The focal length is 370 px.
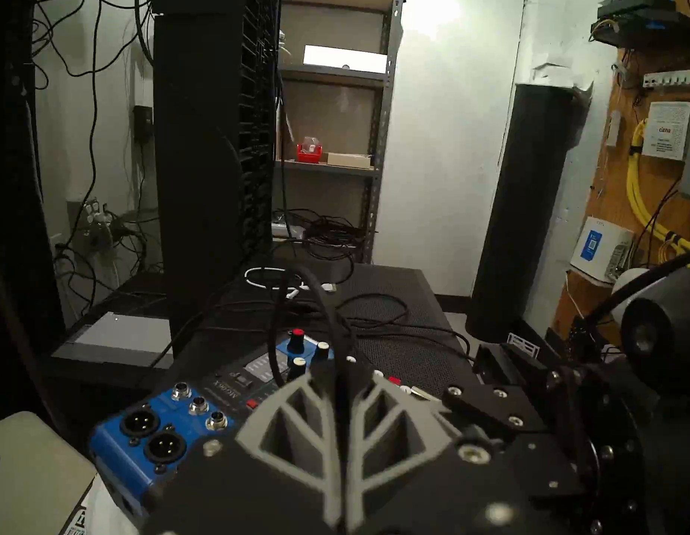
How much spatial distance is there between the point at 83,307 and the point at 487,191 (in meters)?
1.897

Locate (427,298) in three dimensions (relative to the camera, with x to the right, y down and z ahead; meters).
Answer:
(0.136, 0.051, 0.594)

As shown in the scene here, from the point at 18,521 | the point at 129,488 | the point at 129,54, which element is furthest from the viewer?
the point at 129,54

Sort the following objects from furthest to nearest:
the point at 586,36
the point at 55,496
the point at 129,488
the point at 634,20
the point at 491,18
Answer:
the point at 491,18 > the point at 586,36 > the point at 634,20 > the point at 55,496 > the point at 129,488

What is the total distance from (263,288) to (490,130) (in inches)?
64.21

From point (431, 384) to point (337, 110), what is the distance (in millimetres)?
1569

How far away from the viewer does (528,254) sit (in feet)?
5.530

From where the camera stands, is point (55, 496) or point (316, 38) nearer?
point (55, 496)

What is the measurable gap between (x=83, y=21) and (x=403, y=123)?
4.506ft

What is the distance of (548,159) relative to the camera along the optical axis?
1.529m

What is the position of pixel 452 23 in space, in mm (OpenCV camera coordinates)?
(500, -1134, 1587)

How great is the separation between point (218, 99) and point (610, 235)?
124.6cm

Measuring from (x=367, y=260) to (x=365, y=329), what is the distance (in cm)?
139.7

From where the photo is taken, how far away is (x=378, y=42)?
1.585m

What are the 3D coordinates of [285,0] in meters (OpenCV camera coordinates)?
(-0.260, -1.177, 1.497)

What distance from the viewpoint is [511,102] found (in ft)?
5.595

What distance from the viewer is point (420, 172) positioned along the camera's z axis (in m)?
1.813

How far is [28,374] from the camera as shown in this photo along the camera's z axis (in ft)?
1.600

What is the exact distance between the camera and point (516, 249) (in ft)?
5.524

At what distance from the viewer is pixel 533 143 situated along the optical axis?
1528mm

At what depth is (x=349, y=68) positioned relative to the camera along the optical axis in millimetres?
1429

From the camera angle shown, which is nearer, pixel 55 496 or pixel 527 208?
pixel 55 496
